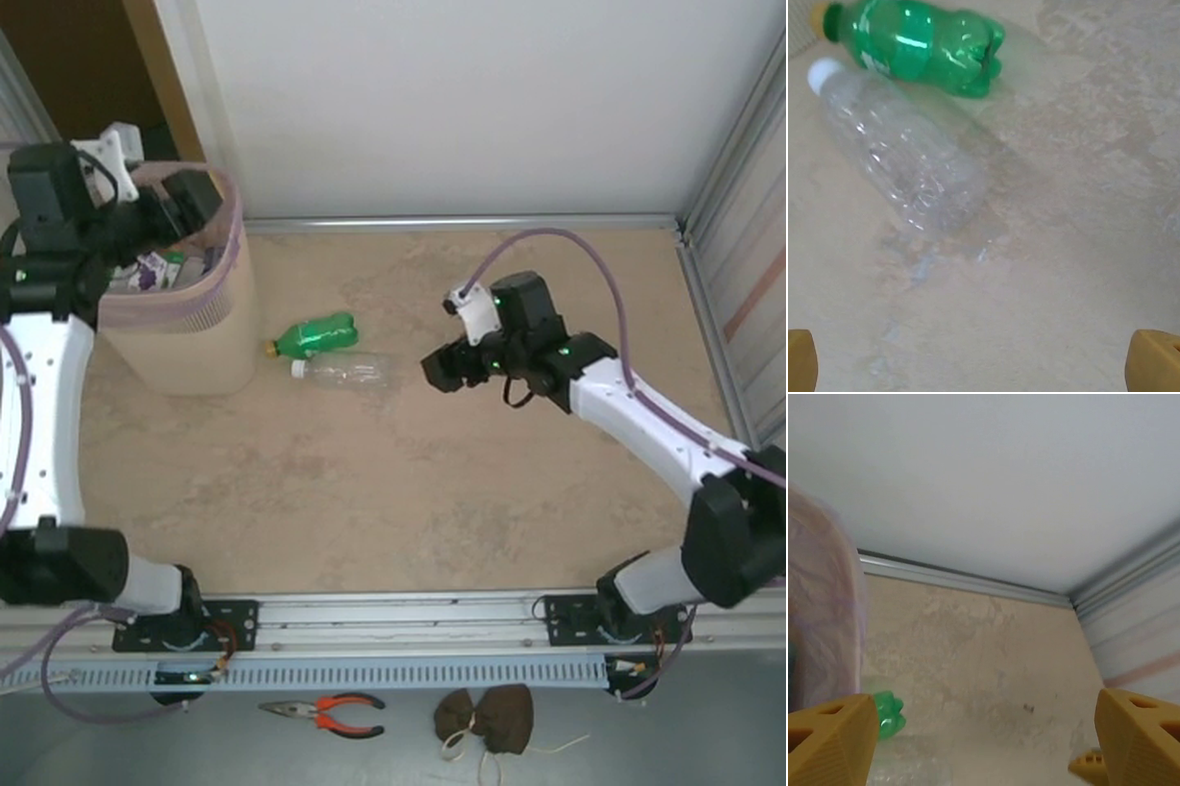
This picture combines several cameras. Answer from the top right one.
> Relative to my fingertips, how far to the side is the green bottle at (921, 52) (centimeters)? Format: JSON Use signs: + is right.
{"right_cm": -3.8}
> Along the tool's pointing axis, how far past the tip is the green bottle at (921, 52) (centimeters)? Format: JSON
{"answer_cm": 24.8}
